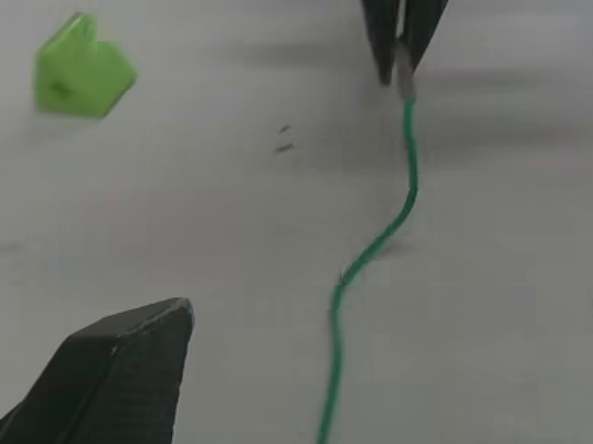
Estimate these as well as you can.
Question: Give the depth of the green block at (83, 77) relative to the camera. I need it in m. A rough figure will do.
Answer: 0.24 meters

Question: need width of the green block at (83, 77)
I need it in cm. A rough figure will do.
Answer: 4 centimeters

